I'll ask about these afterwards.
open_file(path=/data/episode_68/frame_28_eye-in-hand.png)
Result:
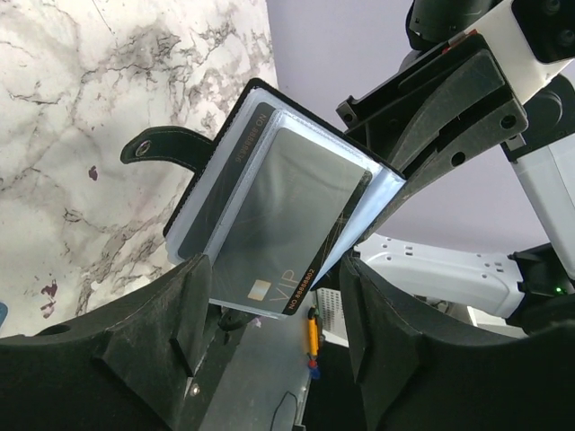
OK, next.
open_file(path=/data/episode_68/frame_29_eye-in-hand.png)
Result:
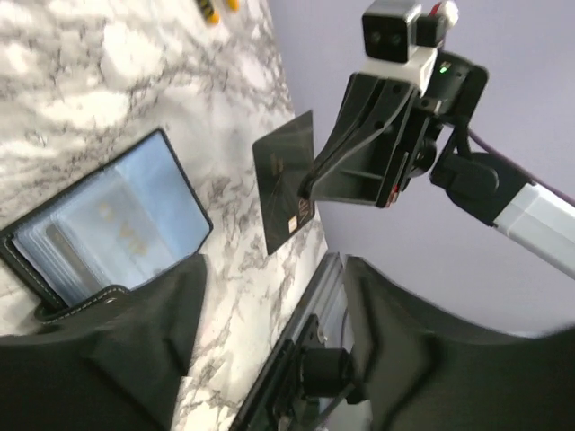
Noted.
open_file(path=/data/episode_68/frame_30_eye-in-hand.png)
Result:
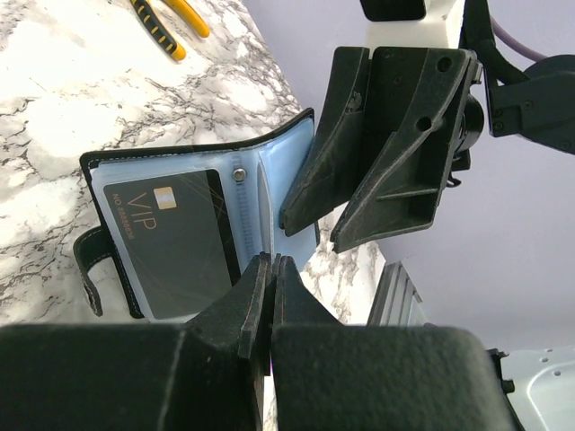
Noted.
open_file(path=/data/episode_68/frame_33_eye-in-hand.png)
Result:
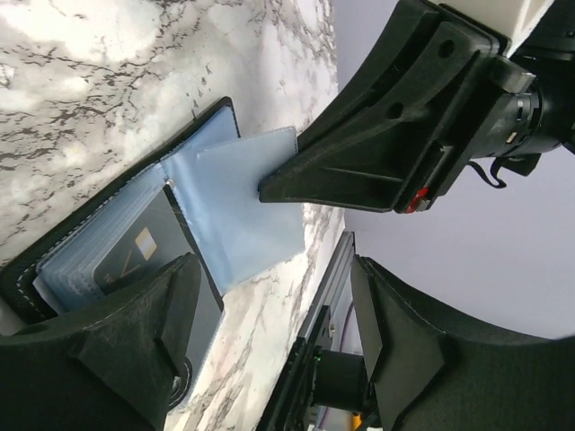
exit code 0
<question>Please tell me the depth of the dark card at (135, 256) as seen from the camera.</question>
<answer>131 mm</answer>
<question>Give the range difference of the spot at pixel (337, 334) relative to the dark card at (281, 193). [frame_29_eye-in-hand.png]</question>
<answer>449 mm</answer>
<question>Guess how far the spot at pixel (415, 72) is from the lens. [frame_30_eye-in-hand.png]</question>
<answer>205 mm</answer>
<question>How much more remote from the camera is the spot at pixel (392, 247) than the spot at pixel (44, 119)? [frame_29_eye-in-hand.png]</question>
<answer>500 mm</answer>
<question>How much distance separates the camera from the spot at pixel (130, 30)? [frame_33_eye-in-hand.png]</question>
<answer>147 mm</answer>
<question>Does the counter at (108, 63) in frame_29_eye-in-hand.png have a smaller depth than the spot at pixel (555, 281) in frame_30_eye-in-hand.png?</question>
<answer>yep</answer>
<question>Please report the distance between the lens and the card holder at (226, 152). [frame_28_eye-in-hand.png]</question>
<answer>155 mm</answer>
